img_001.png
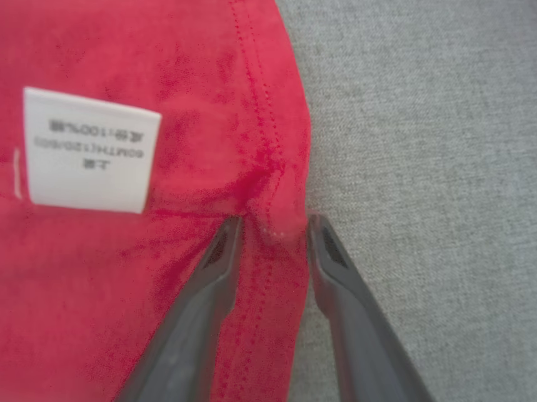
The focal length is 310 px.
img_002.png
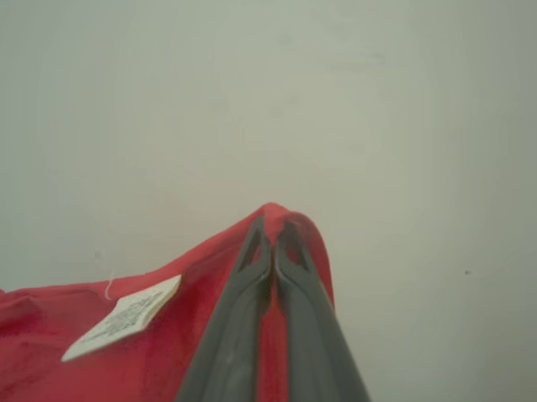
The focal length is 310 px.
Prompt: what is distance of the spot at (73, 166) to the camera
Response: 50.2 cm

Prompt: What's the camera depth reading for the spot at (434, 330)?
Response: 44.6 cm

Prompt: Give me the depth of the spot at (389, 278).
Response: 44.4 cm

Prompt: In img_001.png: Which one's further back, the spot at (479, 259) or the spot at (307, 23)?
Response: The spot at (307, 23)

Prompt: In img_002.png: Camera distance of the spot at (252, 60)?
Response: 42.9 cm

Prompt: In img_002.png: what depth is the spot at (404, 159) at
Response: 39.8 cm

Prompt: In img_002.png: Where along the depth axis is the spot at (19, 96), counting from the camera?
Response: 50.2 cm

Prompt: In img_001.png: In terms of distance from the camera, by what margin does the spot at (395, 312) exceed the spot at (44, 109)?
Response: 2.8 cm

